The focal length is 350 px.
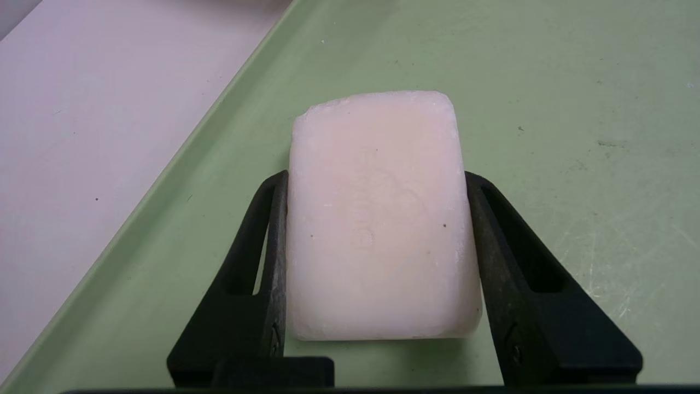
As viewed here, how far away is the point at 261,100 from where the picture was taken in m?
0.168

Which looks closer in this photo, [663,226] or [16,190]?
[663,226]

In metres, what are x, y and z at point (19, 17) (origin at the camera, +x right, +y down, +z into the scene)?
(-0.198, -0.107, 0.212)

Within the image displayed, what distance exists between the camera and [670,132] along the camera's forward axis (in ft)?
0.458

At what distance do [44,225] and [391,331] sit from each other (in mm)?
170

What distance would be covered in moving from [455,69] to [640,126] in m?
0.078

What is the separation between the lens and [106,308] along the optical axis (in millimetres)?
141

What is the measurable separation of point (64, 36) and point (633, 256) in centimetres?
31.2

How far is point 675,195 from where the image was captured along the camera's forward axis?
0.430 ft

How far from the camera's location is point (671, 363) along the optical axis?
114 millimetres

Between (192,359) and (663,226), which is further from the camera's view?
(663,226)

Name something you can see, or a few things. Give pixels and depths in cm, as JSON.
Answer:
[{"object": "green tray", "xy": [574, 82], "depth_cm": 15.2}, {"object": "white soap bar", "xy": [377, 218], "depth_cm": 10.6}]

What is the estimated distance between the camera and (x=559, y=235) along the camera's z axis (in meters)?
0.132

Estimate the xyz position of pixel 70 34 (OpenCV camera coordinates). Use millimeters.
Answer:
(-169, -98, 213)

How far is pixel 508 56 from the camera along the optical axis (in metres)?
0.161

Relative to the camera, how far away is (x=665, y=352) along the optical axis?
11.5cm

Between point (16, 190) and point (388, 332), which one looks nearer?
point (388, 332)

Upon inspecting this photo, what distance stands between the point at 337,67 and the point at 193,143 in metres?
0.075
